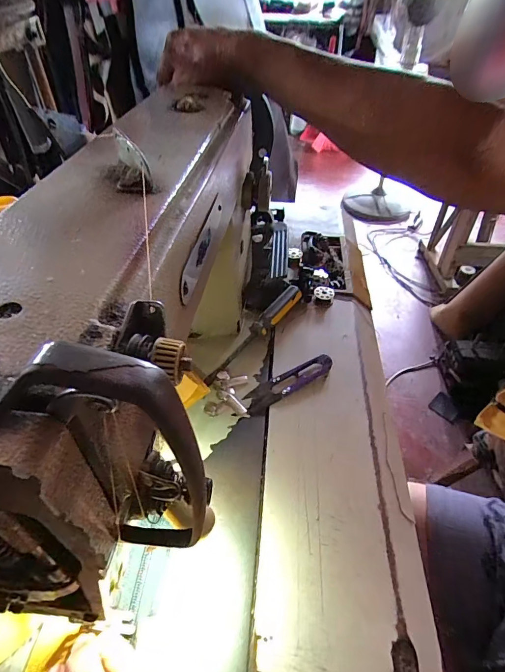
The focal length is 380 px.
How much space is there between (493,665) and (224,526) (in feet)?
1.04

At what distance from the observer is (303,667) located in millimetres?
223

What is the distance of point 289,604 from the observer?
24.6 centimetres

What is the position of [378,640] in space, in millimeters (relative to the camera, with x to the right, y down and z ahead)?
(78, 187, 234)

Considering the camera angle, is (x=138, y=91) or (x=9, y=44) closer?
(x=9, y=44)

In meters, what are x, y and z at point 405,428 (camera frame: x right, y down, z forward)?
(0.499, 0.304, 1.242)

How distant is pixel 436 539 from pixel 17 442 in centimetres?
49.5

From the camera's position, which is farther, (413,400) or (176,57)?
(413,400)

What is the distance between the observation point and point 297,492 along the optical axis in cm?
30.0

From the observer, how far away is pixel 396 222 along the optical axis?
2.39 meters

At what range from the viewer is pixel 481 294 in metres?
1.51

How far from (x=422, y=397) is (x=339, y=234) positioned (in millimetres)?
954

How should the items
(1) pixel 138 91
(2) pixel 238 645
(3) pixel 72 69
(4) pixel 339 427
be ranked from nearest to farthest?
(2) pixel 238 645 < (4) pixel 339 427 < (3) pixel 72 69 < (1) pixel 138 91

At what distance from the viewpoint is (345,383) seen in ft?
1.26

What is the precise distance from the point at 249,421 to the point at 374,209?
2343 millimetres

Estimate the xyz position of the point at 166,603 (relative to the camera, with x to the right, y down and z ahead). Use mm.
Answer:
(-55, 173, 246)

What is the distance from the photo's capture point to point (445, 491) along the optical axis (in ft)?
1.58

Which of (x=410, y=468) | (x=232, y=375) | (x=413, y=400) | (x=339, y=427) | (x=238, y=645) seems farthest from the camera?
(x=413, y=400)

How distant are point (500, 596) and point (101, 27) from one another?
3.437 feet

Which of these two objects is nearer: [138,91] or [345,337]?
[345,337]

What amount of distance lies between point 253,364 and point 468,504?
1.041ft

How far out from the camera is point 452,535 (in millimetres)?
440

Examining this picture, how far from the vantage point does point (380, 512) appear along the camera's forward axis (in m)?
0.29
